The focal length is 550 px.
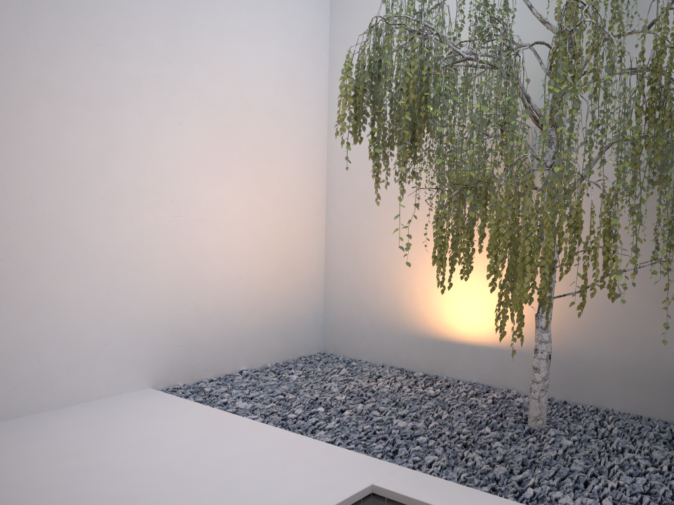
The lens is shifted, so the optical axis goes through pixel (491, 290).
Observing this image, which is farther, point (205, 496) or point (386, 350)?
point (386, 350)

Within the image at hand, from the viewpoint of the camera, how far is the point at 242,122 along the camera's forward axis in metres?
4.01

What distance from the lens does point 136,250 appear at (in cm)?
347

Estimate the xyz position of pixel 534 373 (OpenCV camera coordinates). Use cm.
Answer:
(25, 48, 321)

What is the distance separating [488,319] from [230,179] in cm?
213

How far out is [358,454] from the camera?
2.71 meters

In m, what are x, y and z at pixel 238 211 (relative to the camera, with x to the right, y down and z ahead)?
(-1.87, -0.58, 4.05)

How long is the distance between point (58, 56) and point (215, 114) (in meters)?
0.93

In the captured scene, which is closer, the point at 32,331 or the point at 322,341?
the point at 32,331

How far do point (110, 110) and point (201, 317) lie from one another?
1422 millimetres

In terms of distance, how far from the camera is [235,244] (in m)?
4.06

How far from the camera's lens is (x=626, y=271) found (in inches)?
138

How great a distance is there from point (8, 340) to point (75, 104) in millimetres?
1336

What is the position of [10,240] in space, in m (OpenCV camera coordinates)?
(-2.55, -0.26, 2.92)

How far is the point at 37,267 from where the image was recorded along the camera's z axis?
3031mm

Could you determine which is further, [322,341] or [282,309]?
[322,341]

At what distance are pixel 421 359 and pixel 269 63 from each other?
254 centimetres

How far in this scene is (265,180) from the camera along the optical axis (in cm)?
422

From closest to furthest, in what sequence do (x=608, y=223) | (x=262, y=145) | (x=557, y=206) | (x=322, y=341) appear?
(x=557, y=206) → (x=608, y=223) → (x=262, y=145) → (x=322, y=341)

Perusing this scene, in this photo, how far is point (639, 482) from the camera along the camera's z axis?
8.42 ft

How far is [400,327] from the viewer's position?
4446mm

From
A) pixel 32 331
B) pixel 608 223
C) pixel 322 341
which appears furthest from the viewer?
pixel 322 341

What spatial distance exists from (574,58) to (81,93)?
112 inches
